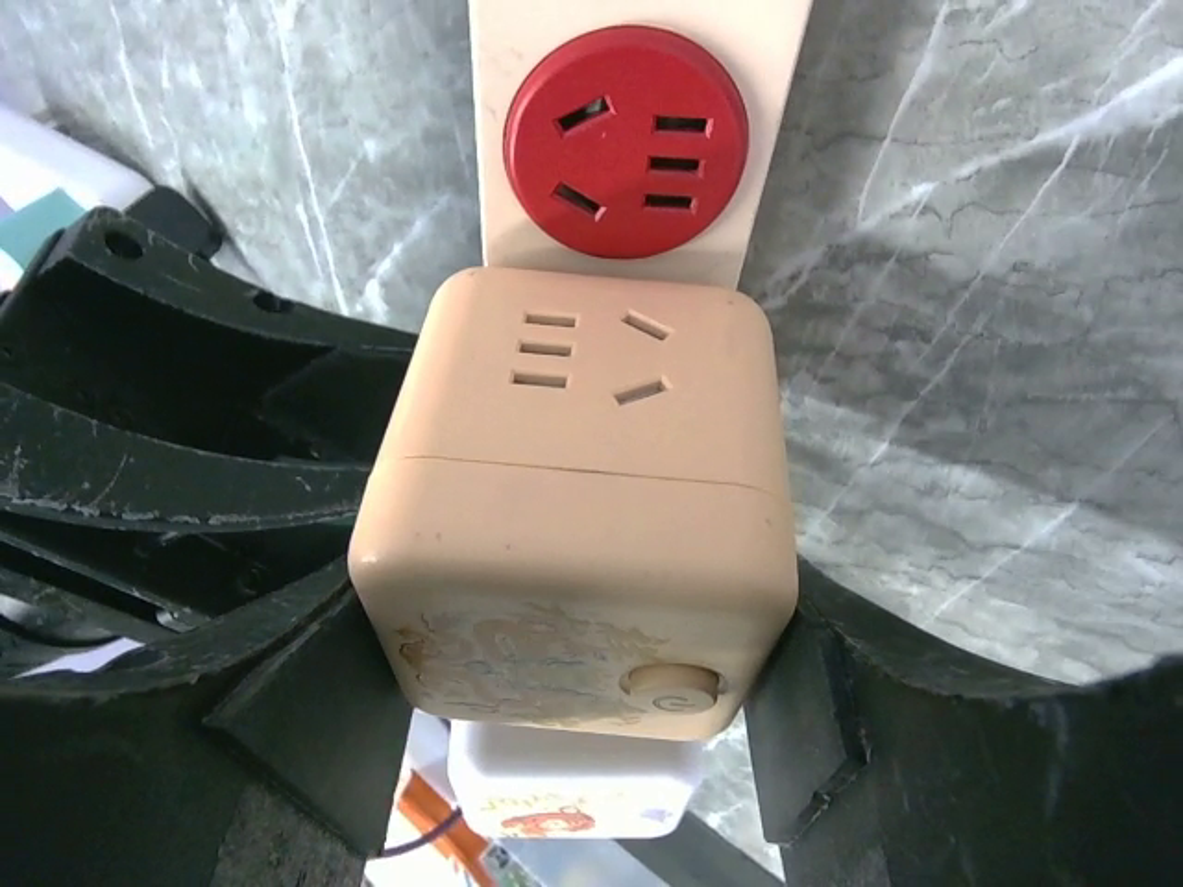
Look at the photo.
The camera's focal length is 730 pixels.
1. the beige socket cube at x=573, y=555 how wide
55 mm
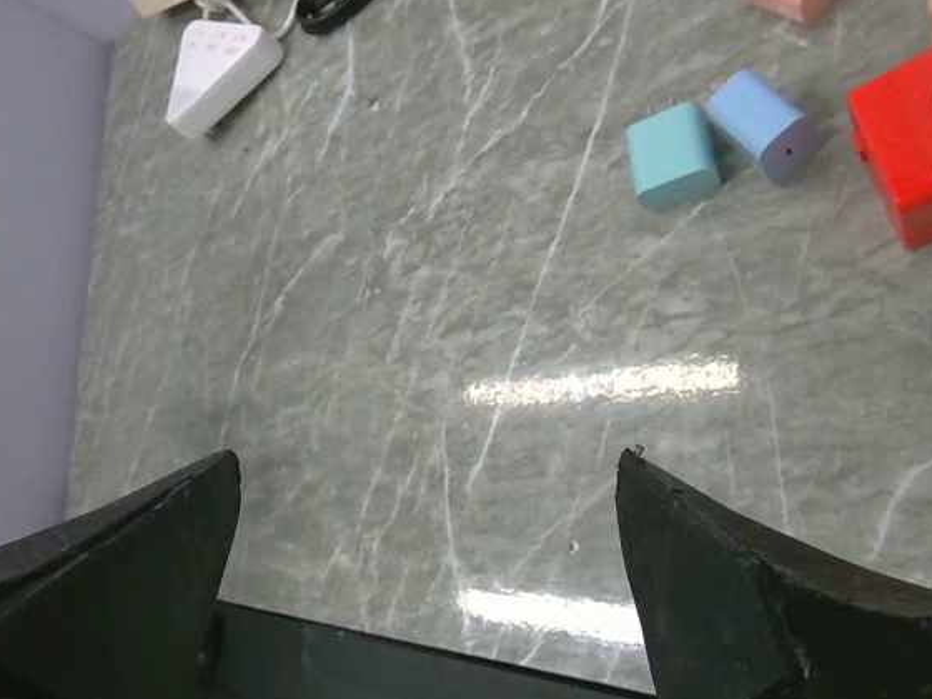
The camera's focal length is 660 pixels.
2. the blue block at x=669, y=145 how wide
41 mm
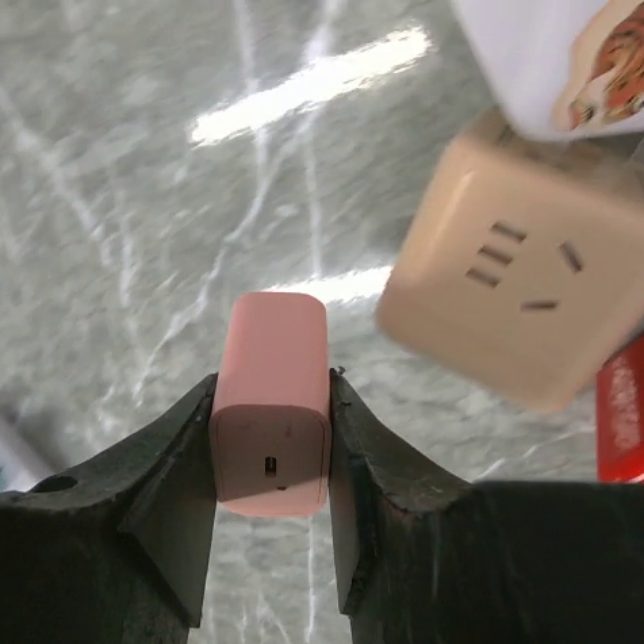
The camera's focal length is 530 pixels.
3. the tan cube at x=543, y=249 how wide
55 mm
